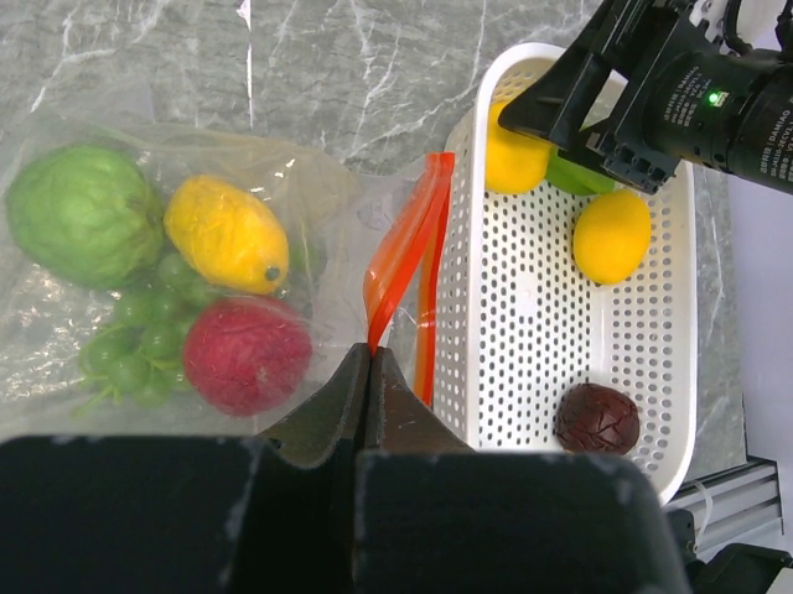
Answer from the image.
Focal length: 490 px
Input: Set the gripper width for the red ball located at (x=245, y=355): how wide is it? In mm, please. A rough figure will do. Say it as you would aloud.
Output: sixty-seven millimetres
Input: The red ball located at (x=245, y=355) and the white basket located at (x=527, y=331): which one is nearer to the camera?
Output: the red ball
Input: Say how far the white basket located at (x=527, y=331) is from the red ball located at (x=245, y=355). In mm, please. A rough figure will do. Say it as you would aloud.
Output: two hundred seventy millimetres
